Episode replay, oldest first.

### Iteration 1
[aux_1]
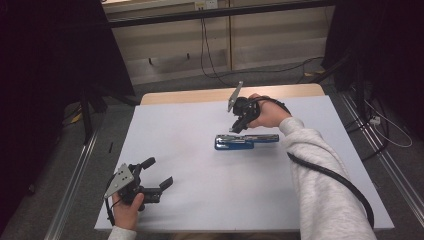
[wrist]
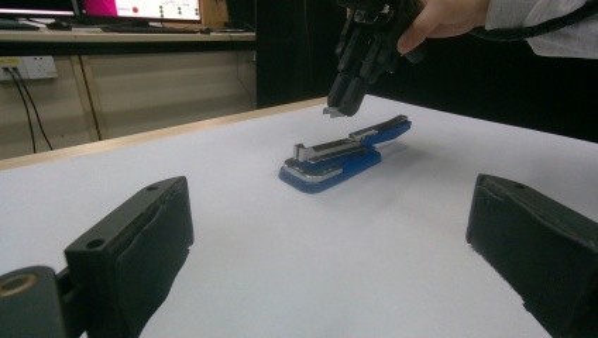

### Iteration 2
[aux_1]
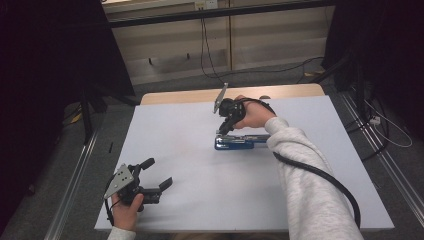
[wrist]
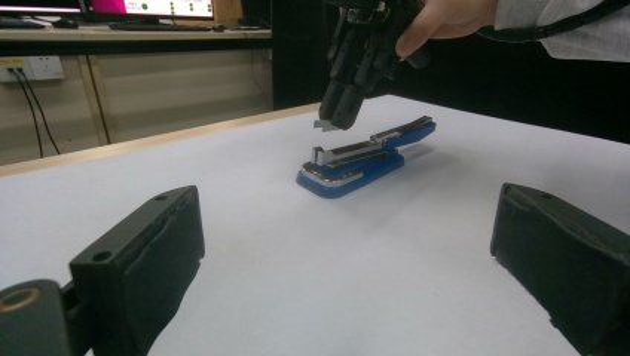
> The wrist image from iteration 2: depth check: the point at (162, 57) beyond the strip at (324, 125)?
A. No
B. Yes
B. Yes
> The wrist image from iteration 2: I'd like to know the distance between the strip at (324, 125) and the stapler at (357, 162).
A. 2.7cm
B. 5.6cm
B. 5.6cm
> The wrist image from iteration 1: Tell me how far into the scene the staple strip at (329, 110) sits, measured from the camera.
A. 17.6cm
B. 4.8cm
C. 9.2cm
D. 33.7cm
D. 33.7cm
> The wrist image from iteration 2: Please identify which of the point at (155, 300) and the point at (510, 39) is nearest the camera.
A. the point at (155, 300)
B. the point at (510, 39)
A. the point at (155, 300)
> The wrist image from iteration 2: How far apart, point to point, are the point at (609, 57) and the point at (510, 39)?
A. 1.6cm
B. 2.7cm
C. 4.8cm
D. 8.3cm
D. 8.3cm
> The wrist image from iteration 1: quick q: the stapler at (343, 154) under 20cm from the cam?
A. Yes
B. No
B. No
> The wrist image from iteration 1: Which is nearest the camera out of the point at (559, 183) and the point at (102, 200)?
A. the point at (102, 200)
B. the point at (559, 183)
A. the point at (102, 200)
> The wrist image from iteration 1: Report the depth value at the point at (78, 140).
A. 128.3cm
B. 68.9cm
A. 128.3cm
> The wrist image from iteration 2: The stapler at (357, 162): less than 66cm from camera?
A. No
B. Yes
B. Yes
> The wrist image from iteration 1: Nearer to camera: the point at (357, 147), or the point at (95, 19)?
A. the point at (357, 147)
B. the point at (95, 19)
A. the point at (357, 147)
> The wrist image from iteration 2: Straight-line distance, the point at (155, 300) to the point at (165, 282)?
0.5cm
